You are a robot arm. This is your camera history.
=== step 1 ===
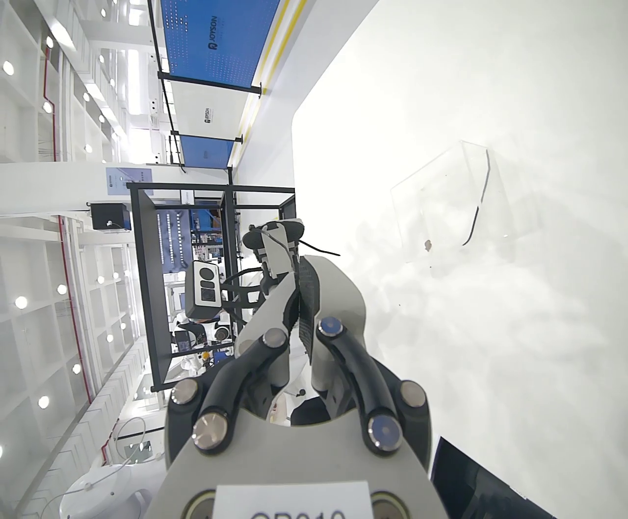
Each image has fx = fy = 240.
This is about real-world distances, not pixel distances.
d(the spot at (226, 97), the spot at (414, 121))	11.1 feet
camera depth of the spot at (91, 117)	13.0 feet
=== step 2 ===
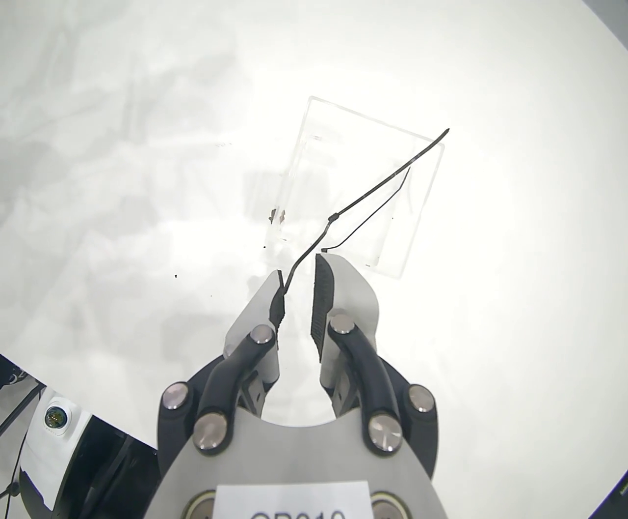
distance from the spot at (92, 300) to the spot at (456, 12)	1.3 feet
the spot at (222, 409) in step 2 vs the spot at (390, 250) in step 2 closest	the spot at (222, 409) in step 2
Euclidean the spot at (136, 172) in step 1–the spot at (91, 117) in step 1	5.4 feet
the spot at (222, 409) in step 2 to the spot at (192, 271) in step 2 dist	0.5 feet
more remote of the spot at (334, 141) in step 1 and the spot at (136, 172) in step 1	the spot at (136, 172) in step 1
